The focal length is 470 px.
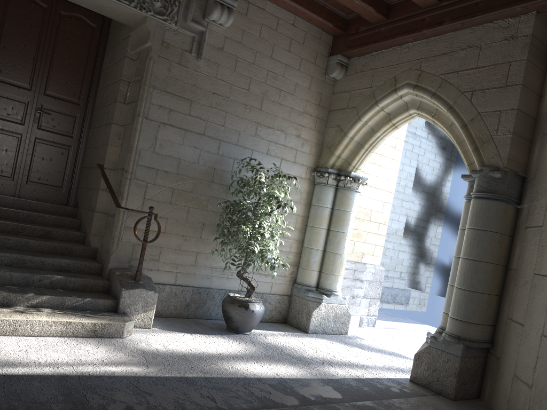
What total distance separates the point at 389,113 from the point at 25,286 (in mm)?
3574

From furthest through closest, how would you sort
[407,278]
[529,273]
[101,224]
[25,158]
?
[407,278] > [25,158] > [101,224] > [529,273]

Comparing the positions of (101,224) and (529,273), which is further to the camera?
(101,224)

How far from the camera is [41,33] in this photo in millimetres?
4582

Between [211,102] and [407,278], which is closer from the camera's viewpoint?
[211,102]

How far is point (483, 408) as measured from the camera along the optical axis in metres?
3.47

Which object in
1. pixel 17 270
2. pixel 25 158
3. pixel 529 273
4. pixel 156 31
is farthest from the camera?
pixel 25 158

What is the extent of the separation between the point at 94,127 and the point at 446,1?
3462 millimetres

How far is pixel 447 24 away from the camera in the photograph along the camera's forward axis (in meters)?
3.93

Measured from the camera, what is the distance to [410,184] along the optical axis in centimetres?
908

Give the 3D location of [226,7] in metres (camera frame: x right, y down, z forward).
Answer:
(-0.41, -1.95, 4.19)

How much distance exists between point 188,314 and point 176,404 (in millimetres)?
2032

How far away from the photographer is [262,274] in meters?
4.94

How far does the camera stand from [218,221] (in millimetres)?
4571

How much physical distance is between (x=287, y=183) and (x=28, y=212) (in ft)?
7.99

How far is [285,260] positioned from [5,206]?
2780mm

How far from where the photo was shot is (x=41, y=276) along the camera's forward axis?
3.60 m

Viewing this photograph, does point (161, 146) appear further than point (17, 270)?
Yes

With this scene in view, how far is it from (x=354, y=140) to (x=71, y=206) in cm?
301

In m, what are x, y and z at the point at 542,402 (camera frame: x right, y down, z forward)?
(1.51, 0.99, 2.66)

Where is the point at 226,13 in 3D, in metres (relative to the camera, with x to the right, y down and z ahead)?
(-0.42, -1.89, 4.17)

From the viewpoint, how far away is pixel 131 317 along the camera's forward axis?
363 centimetres

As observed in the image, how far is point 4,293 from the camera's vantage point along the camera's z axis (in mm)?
3247
